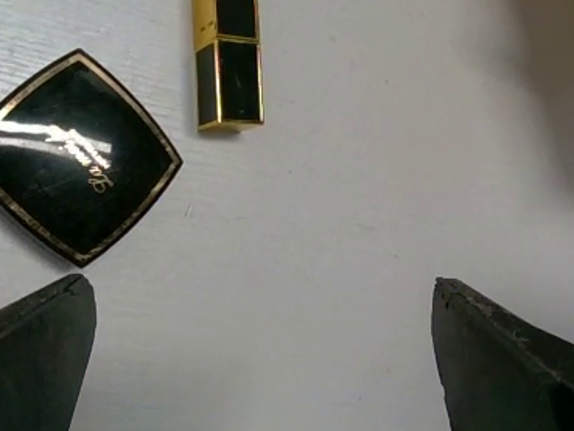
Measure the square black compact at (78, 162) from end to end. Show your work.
Physical span: about 6.5 cm
Edge pixels: (11, 95), (136, 220)
Span in the image = sqrt((136 - 11)^2 + (220 - 95)^2) = 177 px
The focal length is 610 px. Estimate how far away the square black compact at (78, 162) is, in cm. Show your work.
Distance from the camera = focal length * physical span / span in the image = 610 * 6.5 / 177 = 22.4 cm
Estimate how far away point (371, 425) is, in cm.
32.6
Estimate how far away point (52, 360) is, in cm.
12.4
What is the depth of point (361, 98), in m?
0.329
